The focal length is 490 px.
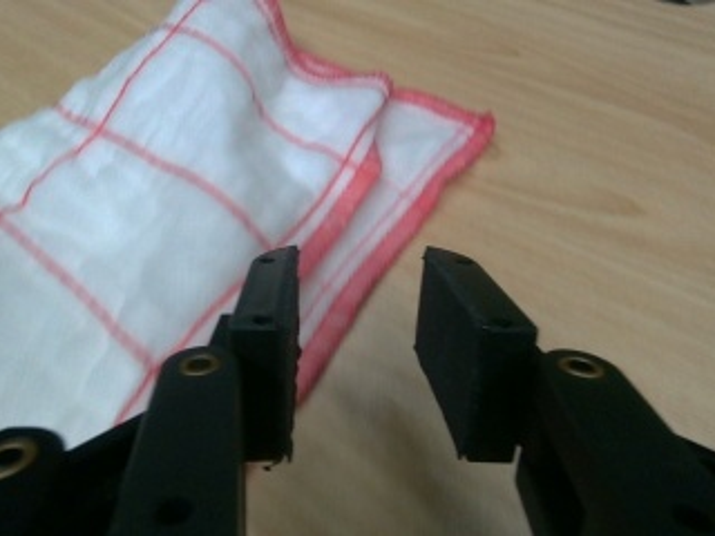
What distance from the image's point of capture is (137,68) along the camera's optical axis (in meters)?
0.163

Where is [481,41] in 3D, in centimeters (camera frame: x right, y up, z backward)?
(5.5, 10.3, -22.5)

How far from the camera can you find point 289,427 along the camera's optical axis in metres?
0.078

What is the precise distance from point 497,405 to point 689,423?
0.290 ft

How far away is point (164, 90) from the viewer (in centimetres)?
15.8

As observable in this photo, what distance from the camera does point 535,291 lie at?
0.504 feet

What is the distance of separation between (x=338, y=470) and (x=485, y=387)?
6.1 cm

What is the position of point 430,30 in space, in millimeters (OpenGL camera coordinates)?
(33, 110, -228)

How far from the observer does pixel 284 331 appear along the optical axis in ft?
0.244

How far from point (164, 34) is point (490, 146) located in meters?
0.126

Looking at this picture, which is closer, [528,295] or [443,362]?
[443,362]

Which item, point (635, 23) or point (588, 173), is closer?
point (588, 173)

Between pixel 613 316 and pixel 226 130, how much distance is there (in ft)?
0.434

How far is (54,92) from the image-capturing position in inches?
7.58

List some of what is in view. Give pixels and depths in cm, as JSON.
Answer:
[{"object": "cloth", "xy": [119, 202], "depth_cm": 14.3}]

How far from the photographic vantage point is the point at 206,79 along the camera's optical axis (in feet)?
0.524

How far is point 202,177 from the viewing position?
0.147 m

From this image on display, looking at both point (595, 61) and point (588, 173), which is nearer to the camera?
point (588, 173)
